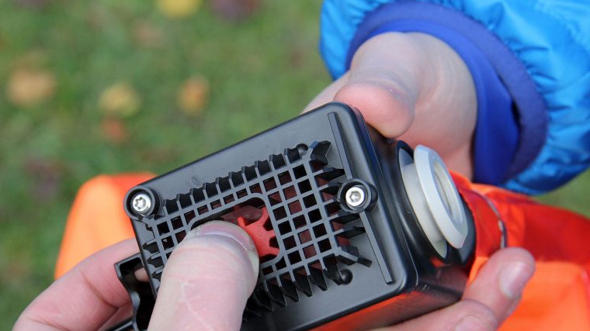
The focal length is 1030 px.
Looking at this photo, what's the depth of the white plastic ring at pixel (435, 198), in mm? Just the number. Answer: 258
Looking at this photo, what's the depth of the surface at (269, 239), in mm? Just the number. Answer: 252
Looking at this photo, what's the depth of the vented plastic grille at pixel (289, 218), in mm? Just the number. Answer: 248
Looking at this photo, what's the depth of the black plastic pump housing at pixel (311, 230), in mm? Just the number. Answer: 247
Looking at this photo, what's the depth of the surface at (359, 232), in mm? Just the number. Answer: 250
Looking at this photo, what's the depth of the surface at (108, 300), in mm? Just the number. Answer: 309
